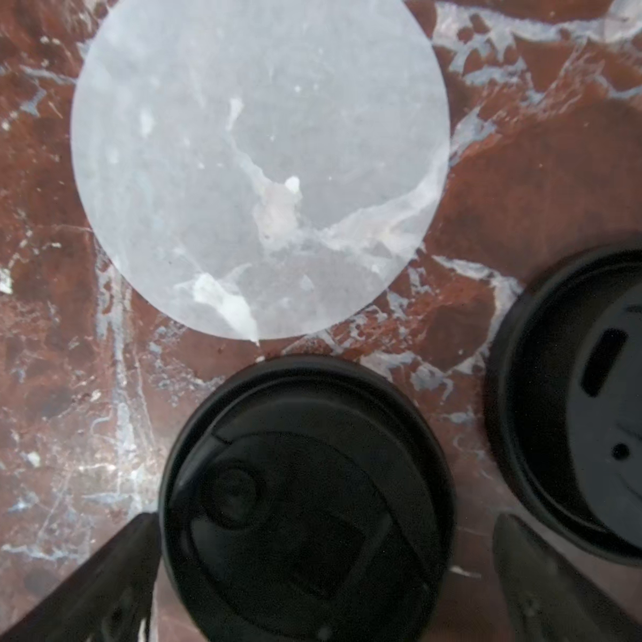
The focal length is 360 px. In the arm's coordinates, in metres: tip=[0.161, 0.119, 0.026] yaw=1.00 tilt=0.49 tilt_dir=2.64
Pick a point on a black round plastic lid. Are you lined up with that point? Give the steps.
Black round plastic lid: at (305, 489)
Where the gripper would land: (326, 521)
Offset right in the image ≈ -0.005 m
Offset up in the image ≈ 0.008 m
Image right, in the arm's axes = (cos(yaw), sin(yaw)) = (cos(1.00), sin(1.00)) = (0.540, 0.841)
Image up, in the arm's axes = (-sin(yaw), cos(yaw)) = (-0.841, 0.540)
Move = offset right · image right + offset up · image up = -0.005 · (0.540, 0.841) + 0.008 · (-0.841, 0.540) = (-0.009, 0.000) m
Target = tip + move = (0.161, 0.119) + (-0.009, 0.000) = (0.152, 0.119) m
Length of the move = √((-0.009)² + 0.000²) = 0.009 m
Lined up (within 0.02 m)? 0.009 < 0.02, so yes
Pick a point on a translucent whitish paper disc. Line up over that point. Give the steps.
Translucent whitish paper disc: at (261, 167)
Where the gripper would land: (326, 521)
Offset right in the image ≈ -0.021 m
Offset up in the image ≈ 0.098 m
Image right, in the arm's axes = (cos(yaw), sin(yaw)) = (cos(1.00), sin(1.00)) = (0.540, 0.841)
Image up, in the arm's axes = (-sin(yaw), cos(yaw)) = (-0.841, 0.540)
Move = offset right · image right + offset up · image up = -0.021 · (0.540, 0.841) + 0.098 · (-0.841, 0.540) = (-0.094, 0.035) m
Target = tip + move = (0.161, 0.119) + (-0.094, 0.035) = (0.067, 0.154) m
Length of the move = √((-0.094)² + 0.035²) = 0.100 m
Lined up before moving (within 0.02 m)? 0.100 ≥ 0.02, so no
